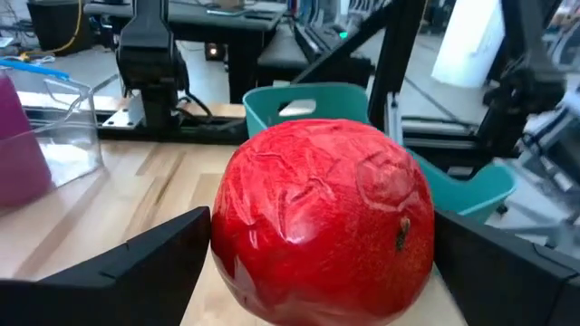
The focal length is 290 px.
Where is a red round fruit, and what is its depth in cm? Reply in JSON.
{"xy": [327, 217], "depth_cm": 7.7}
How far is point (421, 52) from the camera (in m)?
5.010
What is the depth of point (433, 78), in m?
3.955
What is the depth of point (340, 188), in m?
0.080
